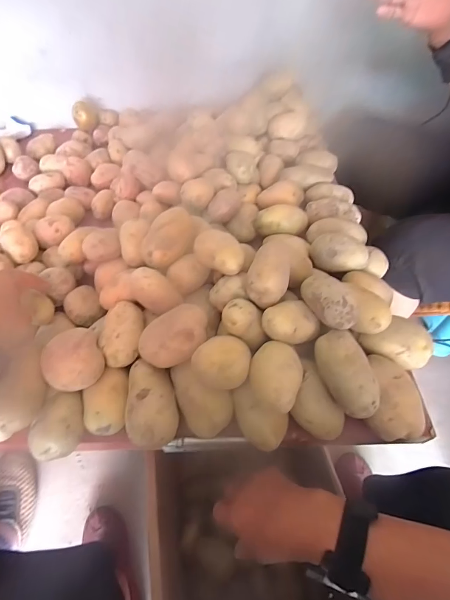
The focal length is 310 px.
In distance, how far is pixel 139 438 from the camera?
0.311 m

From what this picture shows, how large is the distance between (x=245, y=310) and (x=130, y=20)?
0.710m

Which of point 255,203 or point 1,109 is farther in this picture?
point 1,109

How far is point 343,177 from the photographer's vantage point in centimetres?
87.1

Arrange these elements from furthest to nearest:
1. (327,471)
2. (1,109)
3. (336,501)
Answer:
(1,109)
(327,471)
(336,501)

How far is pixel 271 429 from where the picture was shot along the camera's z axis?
1.057 feet

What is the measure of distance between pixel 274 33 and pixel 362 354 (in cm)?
75.4

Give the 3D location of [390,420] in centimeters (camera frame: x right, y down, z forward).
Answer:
(16.9, 12.3, 31.8)

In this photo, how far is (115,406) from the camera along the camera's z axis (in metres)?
0.342

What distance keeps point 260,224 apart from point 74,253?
0.283 metres

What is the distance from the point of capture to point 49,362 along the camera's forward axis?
0.325m

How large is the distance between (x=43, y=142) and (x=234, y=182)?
47.4cm

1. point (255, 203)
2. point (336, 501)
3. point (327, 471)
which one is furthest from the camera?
point (255, 203)

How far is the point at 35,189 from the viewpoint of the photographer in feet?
1.972

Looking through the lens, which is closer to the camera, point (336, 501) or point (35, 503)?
point (336, 501)

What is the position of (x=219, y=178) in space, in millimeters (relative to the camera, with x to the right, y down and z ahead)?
(-10, -210, 538)

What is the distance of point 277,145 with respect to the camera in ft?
2.111

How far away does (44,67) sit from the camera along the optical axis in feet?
2.287

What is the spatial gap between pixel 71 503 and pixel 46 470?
0.093 m

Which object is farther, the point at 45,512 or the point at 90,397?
the point at 45,512

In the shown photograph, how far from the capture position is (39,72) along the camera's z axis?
704 mm

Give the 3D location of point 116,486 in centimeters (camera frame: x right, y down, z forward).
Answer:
(-24.2, 41.5, 69.3)

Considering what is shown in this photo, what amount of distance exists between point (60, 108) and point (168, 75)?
0.278 metres
